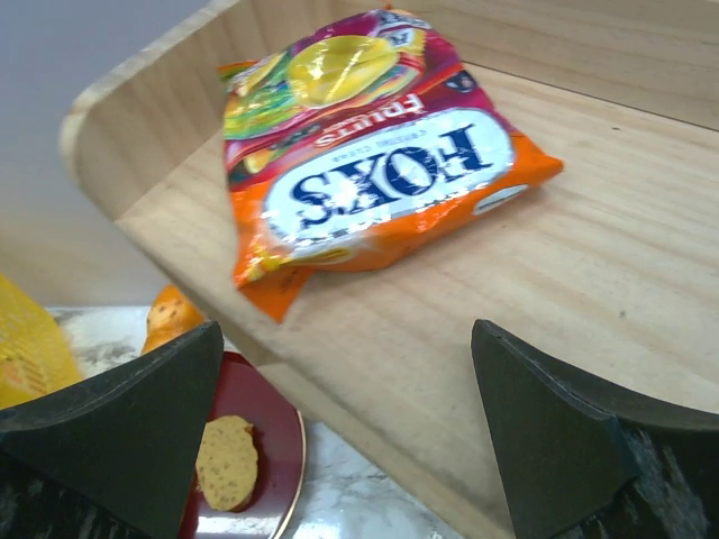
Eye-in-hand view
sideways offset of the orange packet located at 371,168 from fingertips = Right 1.0 centimeters
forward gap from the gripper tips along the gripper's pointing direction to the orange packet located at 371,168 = 5.4 centimeters
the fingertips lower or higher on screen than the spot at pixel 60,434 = Higher
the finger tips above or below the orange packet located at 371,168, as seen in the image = Below
